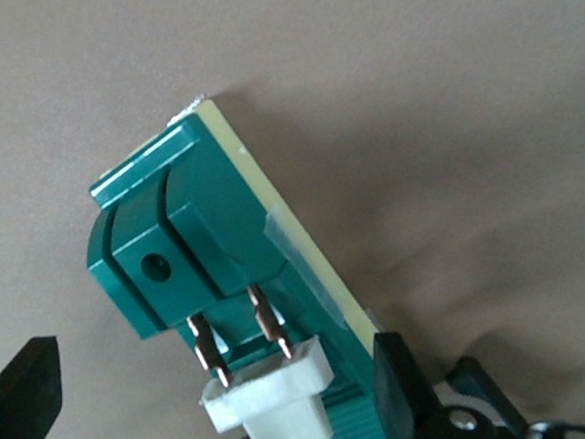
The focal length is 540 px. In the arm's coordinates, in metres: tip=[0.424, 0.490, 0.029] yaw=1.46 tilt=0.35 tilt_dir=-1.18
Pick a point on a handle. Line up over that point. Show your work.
Handle: pixel (278, 405)
Going straight down, the gripper lands at: (217, 344)
Gap right in the picture ≈ 0.022 m
Gap up in the picture ≈ -0.009 m
Picture right, in the arm's axes = (cos(yaw), sin(yaw)) = (cos(1.46), sin(1.46)) = (0.111, 0.994)
Picture up, in the arm's axes = (-sin(yaw), cos(yaw)) = (-0.994, 0.111)
Move = gap right * picture right + gap up * picture up = 0.022 * (0.111, 0.994) + (-0.009) * (-0.994, 0.111) = (0.011, 0.021) m
New position = tip + move = (0.424, 0.490) + (0.011, 0.021) = (0.435, 0.511) m
Distance to move = sqrt(0.011^2 + 0.021^2) = 0.024 m
Lined up to begin with (within 0.02 m)? 0.024 >= 0.02, so no
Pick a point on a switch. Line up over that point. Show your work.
Switch: pixel (182, 231)
Going straight down, the gripper lands at: (217, 344)
Gap right in the picture ≈ -0.002 m
Gap up in the picture ≈ 0.044 m
Picture right, in the arm's axes = (cos(yaw), sin(yaw)) = (cos(1.46), sin(1.46)) = (0.111, 0.994)
Picture up, in the arm's axes = (-sin(yaw), cos(yaw)) = (-0.994, 0.111)
Move = gap right * picture right + gap up * picture up = -0.002 * (0.111, 0.994) + 0.044 * (-0.994, 0.111) = (-0.044, 0.003) m
New position = tip + move = (0.424, 0.490) + (-0.044, 0.003) = (0.380, 0.493) m
Distance to move = sqrt((-0.044)^2 + 0.003^2) = 0.044 m
Lined up to begin with (within 0.02 m)? 0.044 >= 0.02, so no
